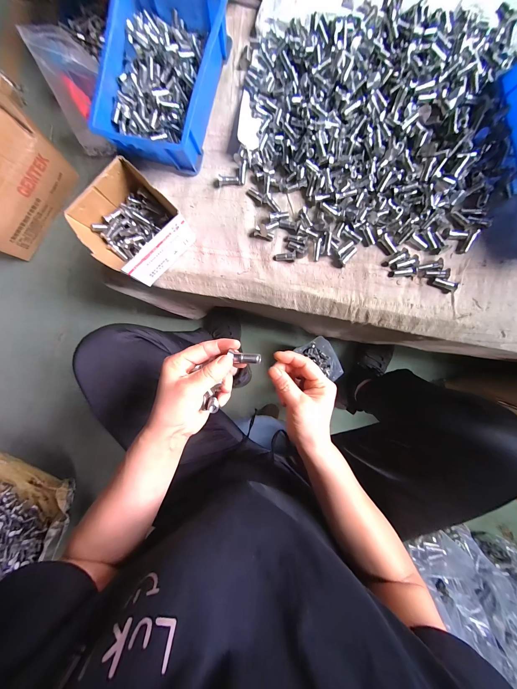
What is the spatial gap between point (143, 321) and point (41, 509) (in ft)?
2.272

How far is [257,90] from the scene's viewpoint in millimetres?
450

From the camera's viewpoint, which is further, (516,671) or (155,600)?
(516,671)

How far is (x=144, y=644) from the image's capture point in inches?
5.98

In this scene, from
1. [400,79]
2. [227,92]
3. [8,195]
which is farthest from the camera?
[8,195]

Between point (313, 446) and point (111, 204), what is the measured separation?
0.511 meters

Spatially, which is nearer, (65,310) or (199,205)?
(199,205)

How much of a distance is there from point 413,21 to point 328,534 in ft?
2.538

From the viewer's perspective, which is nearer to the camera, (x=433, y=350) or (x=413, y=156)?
(x=413, y=156)

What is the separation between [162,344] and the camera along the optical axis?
16.64 inches

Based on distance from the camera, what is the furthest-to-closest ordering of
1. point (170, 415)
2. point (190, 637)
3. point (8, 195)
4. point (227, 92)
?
1. point (8, 195)
2. point (227, 92)
3. point (170, 415)
4. point (190, 637)

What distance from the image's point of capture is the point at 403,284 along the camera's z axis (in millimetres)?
422

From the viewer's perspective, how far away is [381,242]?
421mm

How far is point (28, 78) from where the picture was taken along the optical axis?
0.887m

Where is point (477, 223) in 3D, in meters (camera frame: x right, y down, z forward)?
(0.355, -0.197, 0.402)

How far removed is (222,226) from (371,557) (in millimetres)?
532

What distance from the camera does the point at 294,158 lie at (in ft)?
1.397

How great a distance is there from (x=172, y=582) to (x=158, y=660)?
0.036m

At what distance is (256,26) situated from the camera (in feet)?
1.491

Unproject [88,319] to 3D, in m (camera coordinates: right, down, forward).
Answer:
(-0.573, -0.084, 0.837)

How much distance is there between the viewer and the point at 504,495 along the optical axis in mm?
296

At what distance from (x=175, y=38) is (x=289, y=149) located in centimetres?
27.6

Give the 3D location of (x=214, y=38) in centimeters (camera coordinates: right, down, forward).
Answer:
(-6.9, -47.9, 38.8)
